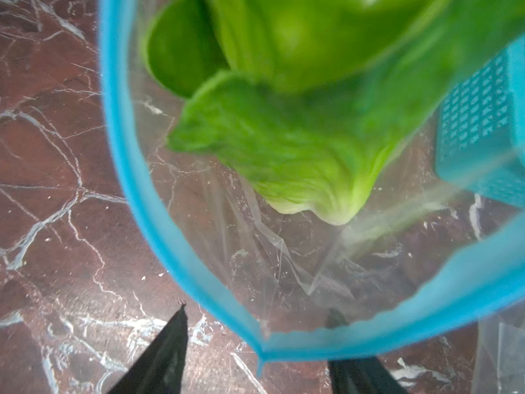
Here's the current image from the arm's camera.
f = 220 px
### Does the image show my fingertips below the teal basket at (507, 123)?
Yes

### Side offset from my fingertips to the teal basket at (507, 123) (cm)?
Right by 20.3 cm

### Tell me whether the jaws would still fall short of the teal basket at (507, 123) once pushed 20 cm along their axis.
No

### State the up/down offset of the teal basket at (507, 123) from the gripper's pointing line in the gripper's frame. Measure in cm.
Up by 5.5 cm

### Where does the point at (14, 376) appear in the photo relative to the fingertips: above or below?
Below

